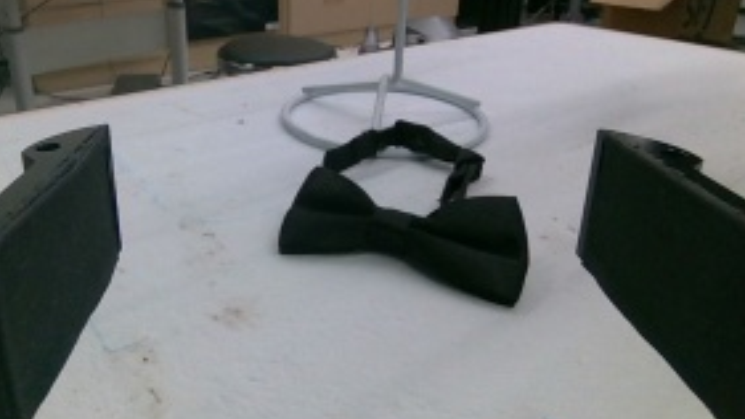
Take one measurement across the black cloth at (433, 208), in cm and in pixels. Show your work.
Actual span ≈ 9.2 cm
Endpoints: (309, 179), (523, 229)
Span in pixels = √((523 - 309)² + (229 - 179)²) = 220 px
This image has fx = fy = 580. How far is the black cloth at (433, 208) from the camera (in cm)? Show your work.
Depth = focal length × actual span / span in pixels = 580 × 9.2 / 220 = 24.3 cm
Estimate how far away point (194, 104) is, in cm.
42.1
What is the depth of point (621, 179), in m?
0.08
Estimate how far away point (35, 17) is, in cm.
239.3
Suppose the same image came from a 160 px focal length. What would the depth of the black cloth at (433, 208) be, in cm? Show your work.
Depth = focal length × actual span / span in pixels = 160 × 9.2 / 220 = 6.7 cm
